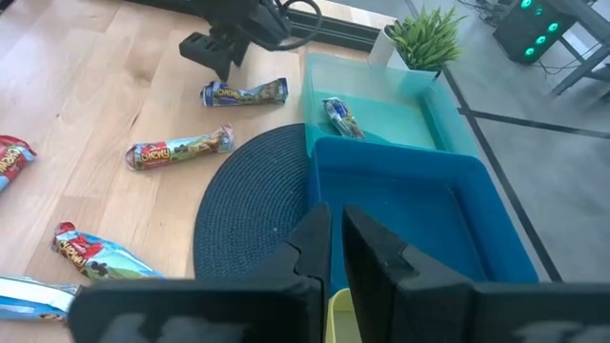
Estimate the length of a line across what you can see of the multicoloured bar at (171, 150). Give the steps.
Actual size: about 13.5 cm
Edges: (125, 160), (233, 137)
Size in the image = sqrt((233 - 125)^2 + (160 - 137)^2) = 110 px
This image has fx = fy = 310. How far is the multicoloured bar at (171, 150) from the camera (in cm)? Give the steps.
Distance = focal length * actual size / size in the image = 310 * 13.5 / 110 = 38.0 cm
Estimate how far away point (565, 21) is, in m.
3.107
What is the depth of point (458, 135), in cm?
50.1
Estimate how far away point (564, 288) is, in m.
0.034
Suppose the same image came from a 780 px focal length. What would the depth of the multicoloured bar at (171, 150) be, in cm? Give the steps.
Distance = focal length * actual size / size in the image = 780 * 13.5 / 110 = 95.7 cm
